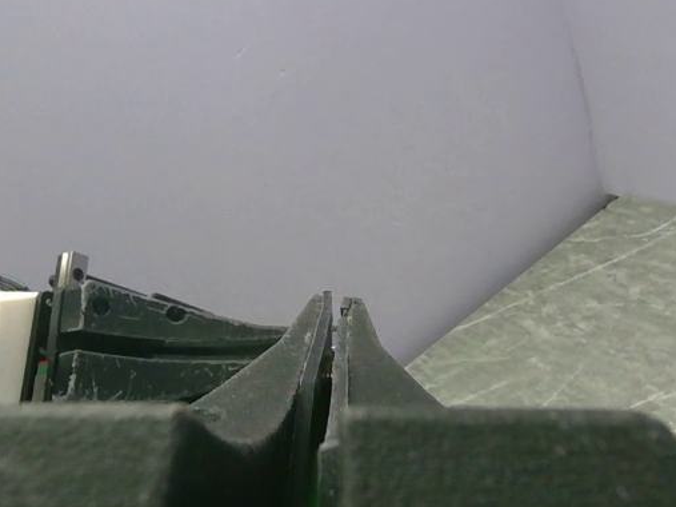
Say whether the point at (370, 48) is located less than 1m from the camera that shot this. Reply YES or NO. YES
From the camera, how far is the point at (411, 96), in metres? 0.724
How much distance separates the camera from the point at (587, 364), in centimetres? 66.6
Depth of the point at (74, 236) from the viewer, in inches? 23.3
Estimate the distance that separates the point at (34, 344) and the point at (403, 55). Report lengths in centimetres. 58.6
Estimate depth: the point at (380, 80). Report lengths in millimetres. 700
